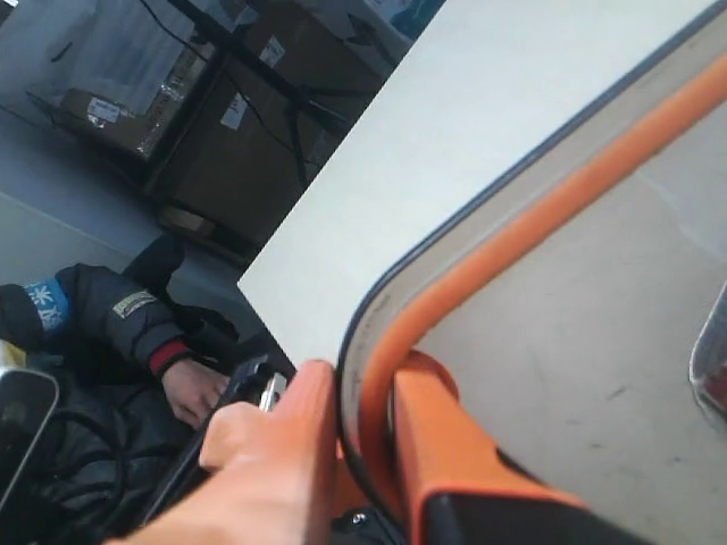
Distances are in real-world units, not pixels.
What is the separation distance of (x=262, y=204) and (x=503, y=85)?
1.086 meters

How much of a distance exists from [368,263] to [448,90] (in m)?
0.226

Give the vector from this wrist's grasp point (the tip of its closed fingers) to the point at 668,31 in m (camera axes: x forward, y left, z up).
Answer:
(0.356, -0.257, 0.217)

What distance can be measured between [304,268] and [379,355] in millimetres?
563

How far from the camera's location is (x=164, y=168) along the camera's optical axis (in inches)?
63.64

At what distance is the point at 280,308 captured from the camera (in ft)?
2.155

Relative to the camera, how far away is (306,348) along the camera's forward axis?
59.0cm

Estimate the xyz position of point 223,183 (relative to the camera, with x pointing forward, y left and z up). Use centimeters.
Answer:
(154.8, 38.3, 18.0)

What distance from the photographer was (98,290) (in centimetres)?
87.9

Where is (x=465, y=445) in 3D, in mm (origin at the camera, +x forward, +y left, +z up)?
(80, -15, -28)

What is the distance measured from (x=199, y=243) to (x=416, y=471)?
1.500m

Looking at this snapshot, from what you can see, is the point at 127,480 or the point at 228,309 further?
the point at 228,309

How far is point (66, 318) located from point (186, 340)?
7.10 inches

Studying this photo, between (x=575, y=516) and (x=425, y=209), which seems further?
(x=425, y=209)

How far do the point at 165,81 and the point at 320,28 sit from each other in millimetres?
473

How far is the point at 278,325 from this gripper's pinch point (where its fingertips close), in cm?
53.4

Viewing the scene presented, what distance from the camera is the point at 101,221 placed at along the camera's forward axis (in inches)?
52.29

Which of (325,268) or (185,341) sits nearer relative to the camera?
(325,268)

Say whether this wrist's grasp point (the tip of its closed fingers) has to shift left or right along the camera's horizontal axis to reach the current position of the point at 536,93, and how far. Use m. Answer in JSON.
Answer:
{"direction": "right", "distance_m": 0.168}

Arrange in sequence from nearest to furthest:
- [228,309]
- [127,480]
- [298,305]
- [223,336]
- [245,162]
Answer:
[298,305] < [127,480] < [223,336] < [228,309] < [245,162]

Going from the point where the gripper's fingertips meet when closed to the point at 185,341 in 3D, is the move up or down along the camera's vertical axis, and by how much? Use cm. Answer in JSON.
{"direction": "down", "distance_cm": 11.0}

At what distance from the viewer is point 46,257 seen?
116.4 cm

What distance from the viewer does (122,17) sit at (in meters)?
1.449

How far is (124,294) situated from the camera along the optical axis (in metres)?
0.879

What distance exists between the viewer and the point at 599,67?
0.508m

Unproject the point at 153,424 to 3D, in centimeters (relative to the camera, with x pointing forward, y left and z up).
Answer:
(80.1, 29.5, -25.0)

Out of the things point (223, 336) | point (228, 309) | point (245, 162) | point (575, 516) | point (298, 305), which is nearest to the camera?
point (575, 516)
